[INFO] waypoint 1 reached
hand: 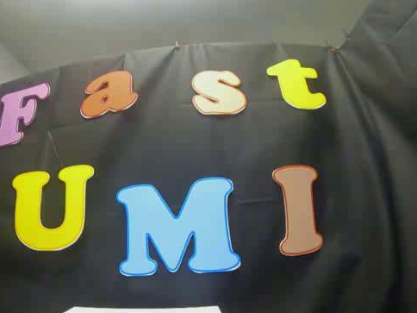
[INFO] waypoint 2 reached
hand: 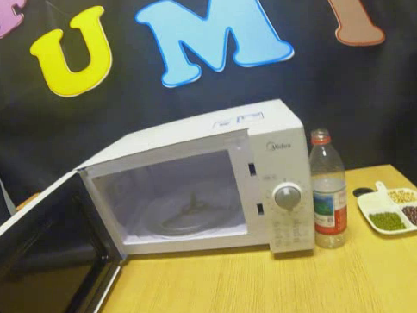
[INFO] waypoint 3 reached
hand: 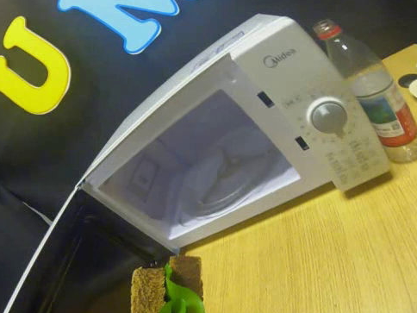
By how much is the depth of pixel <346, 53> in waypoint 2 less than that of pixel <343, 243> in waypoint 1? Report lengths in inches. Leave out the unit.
6.1

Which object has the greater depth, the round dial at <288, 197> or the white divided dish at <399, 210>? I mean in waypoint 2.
white divided dish

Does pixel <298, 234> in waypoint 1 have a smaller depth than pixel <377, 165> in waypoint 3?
no

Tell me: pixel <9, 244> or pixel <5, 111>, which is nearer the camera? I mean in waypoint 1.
pixel <9, 244>

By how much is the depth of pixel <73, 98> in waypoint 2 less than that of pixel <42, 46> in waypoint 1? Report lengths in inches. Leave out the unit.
60.8

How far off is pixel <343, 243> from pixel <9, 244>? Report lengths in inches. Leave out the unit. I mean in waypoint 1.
42.8

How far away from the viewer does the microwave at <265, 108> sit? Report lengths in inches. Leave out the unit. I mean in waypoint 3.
12.1

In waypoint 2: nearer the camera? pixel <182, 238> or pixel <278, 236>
pixel <278, 236>

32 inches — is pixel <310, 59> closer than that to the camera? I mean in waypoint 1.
no

